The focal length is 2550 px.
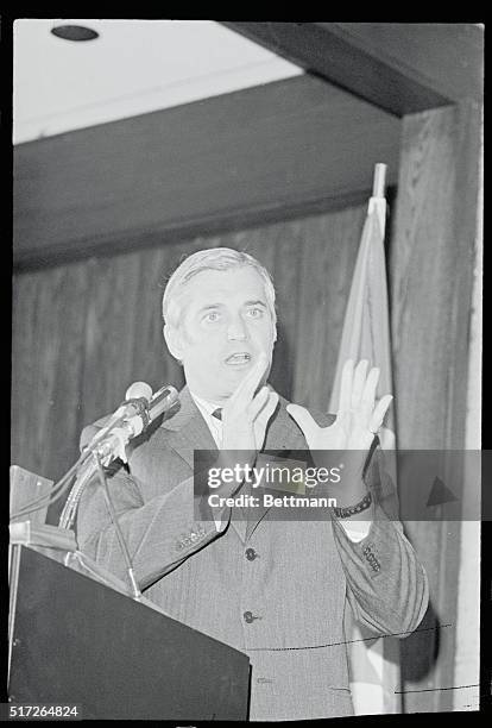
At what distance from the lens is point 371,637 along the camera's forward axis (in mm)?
6695

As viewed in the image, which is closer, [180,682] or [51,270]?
[180,682]

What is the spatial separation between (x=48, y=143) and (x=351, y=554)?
4.81 feet

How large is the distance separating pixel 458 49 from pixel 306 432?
1397 millimetres

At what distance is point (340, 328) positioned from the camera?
23.7 feet

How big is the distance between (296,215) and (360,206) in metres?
0.20

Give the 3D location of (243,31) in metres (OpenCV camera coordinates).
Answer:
(-0.01, -0.92, 7.10)

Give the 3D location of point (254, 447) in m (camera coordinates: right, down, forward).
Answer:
(0.02, 0.21, 6.51)

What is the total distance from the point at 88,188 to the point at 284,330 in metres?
0.66

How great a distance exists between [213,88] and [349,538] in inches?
58.2

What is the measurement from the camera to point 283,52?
7.29m

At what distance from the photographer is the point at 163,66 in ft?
23.3

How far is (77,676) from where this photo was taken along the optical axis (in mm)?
5641

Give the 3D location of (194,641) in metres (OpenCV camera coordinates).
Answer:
(-0.11, 0.61, 5.62)

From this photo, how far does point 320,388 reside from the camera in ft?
23.2

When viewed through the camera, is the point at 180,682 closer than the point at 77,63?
Yes

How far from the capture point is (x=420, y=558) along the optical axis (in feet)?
23.4

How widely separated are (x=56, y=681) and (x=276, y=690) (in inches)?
35.6

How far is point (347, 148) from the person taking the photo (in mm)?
7277

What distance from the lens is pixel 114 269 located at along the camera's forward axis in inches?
272
